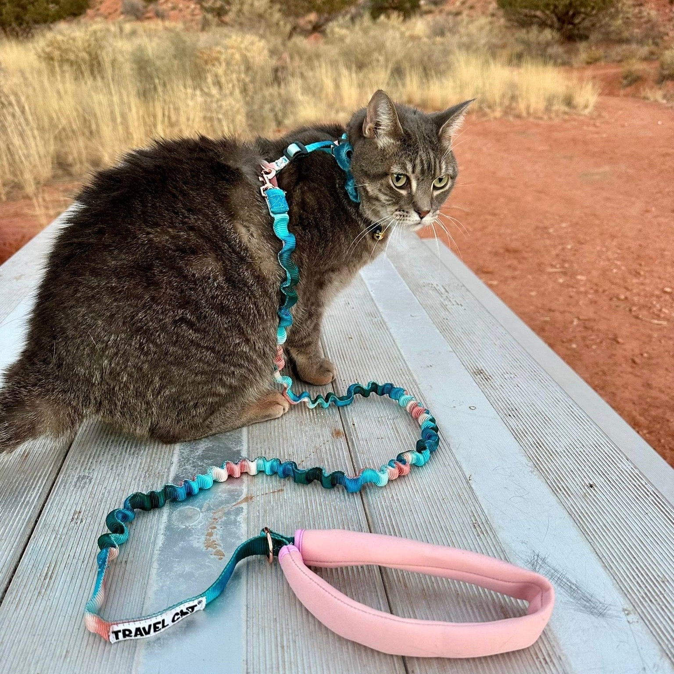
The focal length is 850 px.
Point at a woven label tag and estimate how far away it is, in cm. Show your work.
Position in the image: (153, 622)
Endpoints: (108, 639), (206, 603)
Span in the image = sqrt((206 - 108)^2 + (639 - 603)^2) = 104 px
Actual span ≈ 6.0 cm
Depth = focal length * actual span / span in the image = 850 * 6.0 / 104 = 49.0 cm
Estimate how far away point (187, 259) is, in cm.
65.2
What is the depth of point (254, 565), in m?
0.541
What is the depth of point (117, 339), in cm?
62.2
